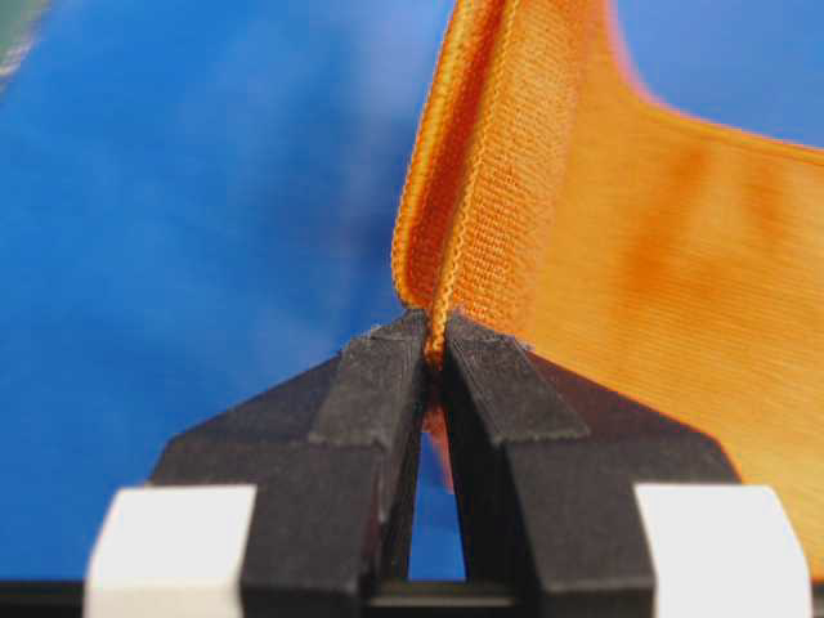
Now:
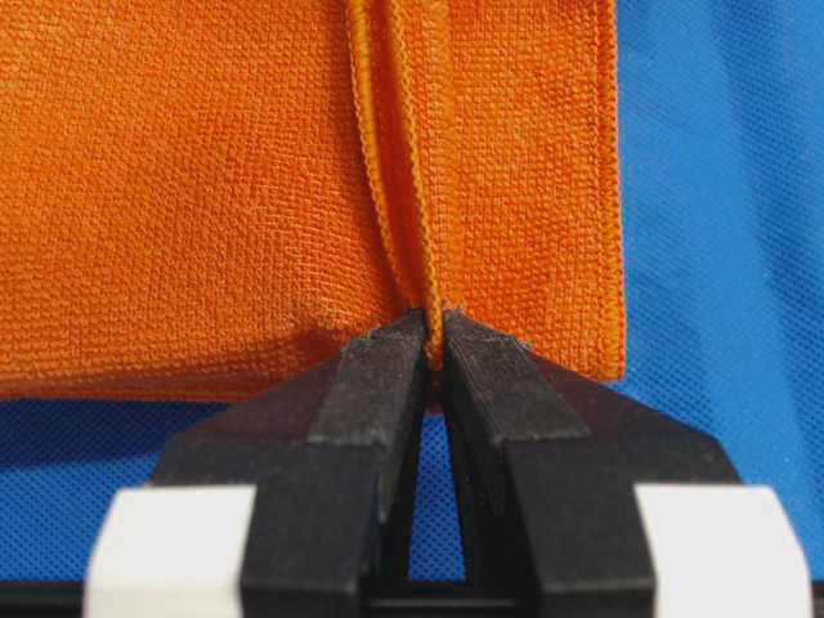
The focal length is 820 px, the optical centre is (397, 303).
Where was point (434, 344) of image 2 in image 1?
moved
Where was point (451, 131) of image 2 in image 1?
out of view
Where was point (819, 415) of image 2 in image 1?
out of view
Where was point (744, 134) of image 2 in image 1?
out of view
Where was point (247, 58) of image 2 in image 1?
out of view
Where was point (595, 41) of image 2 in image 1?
out of view
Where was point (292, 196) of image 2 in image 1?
out of view
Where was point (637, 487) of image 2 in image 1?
on the gripper
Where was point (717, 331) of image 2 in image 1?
out of view
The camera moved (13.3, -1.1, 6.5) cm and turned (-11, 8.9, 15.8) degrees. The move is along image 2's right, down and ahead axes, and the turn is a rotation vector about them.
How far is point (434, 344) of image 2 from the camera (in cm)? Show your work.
In image 1: it moved, so can't triangulate
Depth ≈ 14.0 cm
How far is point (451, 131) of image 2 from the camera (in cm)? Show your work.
In image 1: out of view, so can't triangulate
Depth ≈ 16.8 cm
